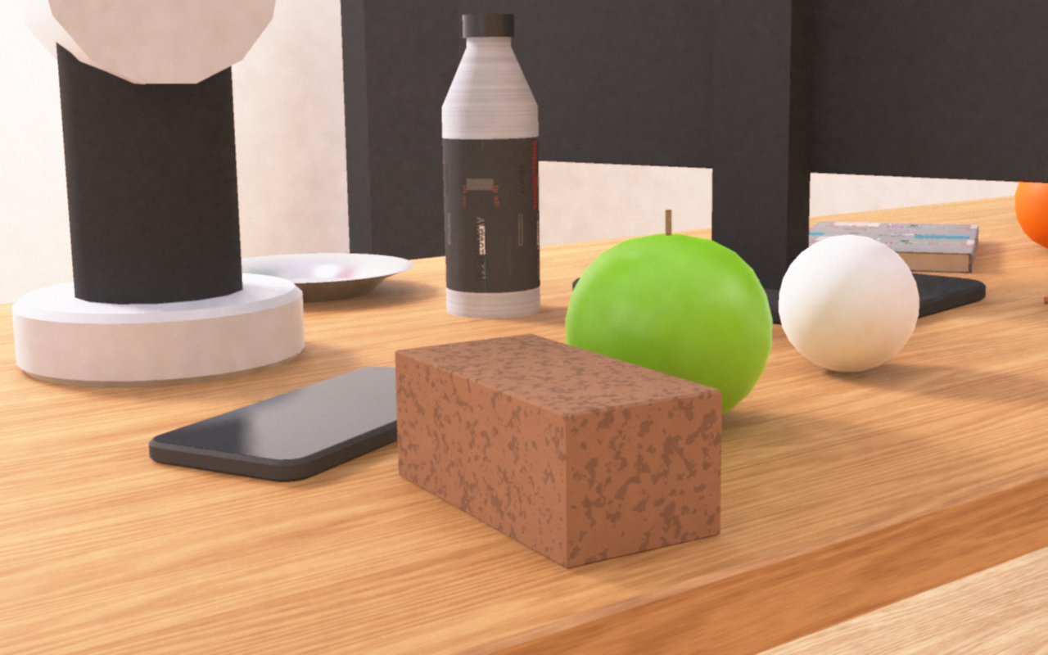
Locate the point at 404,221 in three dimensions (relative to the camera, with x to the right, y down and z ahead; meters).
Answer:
(-0.268, -0.239, 3.131)

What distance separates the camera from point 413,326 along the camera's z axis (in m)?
0.795

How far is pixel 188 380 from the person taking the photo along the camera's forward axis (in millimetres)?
650

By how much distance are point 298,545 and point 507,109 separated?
0.422 metres

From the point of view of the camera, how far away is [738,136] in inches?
33.32

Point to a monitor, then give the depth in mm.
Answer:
[789, 101], 819 mm

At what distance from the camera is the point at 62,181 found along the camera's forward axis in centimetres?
302.5

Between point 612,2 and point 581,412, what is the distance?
58.9 centimetres

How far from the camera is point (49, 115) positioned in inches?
117.71

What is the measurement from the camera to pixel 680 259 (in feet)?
1.749

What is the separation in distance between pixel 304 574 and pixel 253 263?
58.9 centimetres

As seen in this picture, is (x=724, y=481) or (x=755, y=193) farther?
(x=755, y=193)

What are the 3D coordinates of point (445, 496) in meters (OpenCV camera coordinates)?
(-0.026, 0.057, 0.466)

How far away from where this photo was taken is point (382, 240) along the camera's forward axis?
310.3cm

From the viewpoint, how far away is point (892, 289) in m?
0.627

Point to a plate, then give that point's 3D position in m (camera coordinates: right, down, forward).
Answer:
(328, 271), at (-0.136, -0.039, 0.968)

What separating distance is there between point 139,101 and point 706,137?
38.6 centimetres

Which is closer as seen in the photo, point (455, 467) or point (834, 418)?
point (455, 467)

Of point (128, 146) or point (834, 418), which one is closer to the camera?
point (834, 418)
